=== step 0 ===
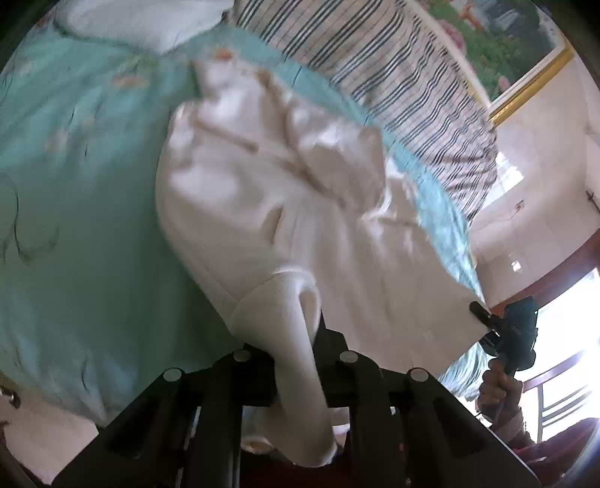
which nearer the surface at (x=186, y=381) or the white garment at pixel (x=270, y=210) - the surface at (x=186, y=381)
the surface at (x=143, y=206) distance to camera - 15 centimetres
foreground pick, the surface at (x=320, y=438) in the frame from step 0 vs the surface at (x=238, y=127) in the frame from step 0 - the surface at (x=320, y=438) in the frame from step 0
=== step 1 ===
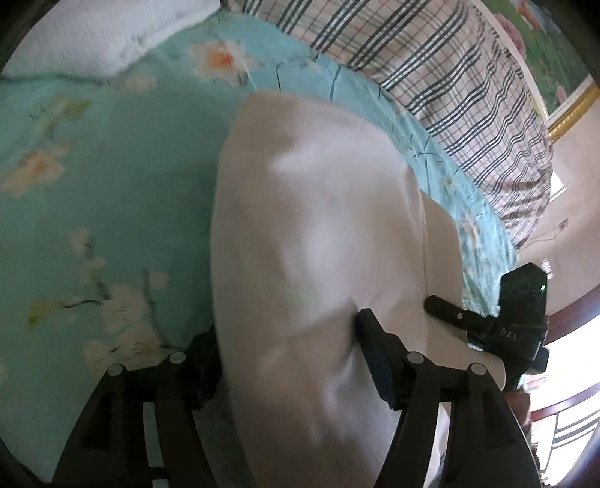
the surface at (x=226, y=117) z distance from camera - 19 centimetres
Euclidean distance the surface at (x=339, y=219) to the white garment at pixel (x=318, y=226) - 2 centimetres
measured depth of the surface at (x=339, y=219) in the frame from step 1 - 13 centimetres
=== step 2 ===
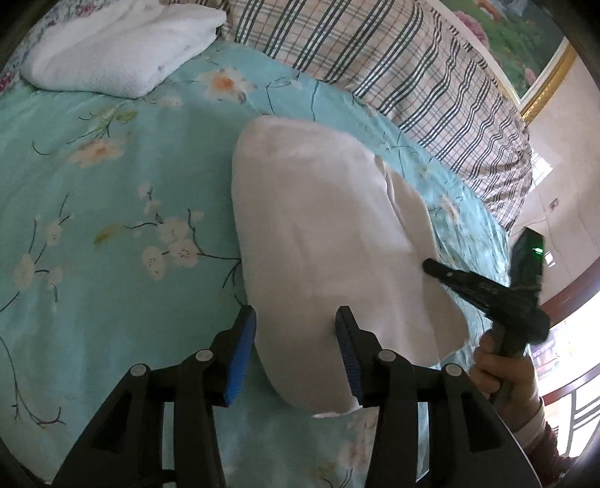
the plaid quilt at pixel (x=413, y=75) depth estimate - 37 centimetres
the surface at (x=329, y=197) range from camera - 20 centimetres
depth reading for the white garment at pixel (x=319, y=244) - 17 centimetres
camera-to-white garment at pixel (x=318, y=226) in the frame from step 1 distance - 12 centimetres
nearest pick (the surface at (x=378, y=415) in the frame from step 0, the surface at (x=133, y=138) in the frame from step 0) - the surface at (x=378, y=415) in the frame from step 0
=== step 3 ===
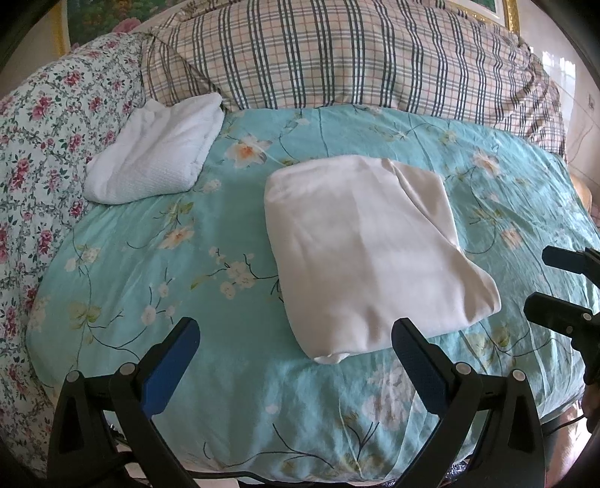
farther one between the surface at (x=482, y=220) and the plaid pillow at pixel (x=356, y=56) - the plaid pillow at pixel (x=356, y=56)
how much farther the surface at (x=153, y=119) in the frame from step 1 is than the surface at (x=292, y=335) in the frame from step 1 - 5 centimetres
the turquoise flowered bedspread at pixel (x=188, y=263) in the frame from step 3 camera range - 30 centimetres
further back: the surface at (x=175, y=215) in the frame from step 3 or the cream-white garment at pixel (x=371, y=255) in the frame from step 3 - the surface at (x=175, y=215) in the frame from step 3
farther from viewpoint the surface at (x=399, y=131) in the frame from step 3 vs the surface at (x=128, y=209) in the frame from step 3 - the surface at (x=399, y=131) in the frame from step 3
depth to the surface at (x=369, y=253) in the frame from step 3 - 23 centimetres
